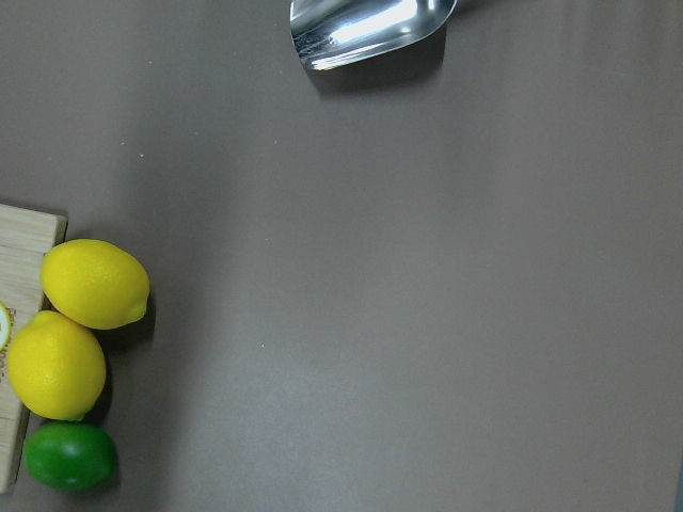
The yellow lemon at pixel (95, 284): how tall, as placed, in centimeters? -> It stands 6 cm high.
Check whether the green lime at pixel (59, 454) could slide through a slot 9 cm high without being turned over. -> yes
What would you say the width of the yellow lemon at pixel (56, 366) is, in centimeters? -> Somewhere near 8 cm.
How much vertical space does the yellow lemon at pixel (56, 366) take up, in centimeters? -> Its top is 6 cm up.
